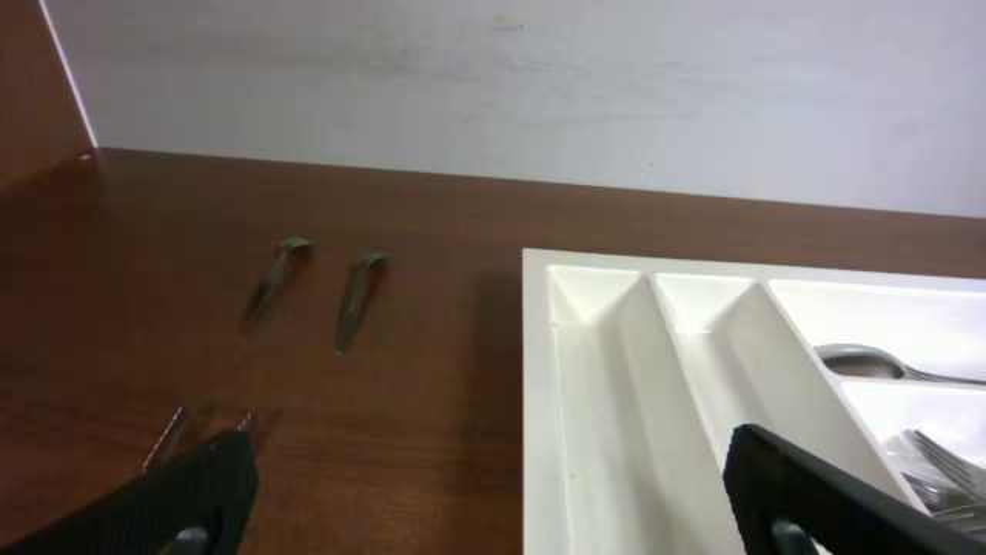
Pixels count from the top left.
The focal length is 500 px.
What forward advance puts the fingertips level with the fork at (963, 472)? 14 centimetres
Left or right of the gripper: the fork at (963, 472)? right
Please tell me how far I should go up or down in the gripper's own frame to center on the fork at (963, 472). down by 15 centimetres
